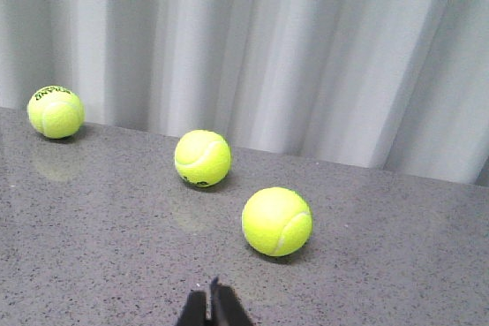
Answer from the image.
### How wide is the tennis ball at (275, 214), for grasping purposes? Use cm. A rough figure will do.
I'd estimate 7 cm.

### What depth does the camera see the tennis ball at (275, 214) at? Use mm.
Depth: 398 mm.

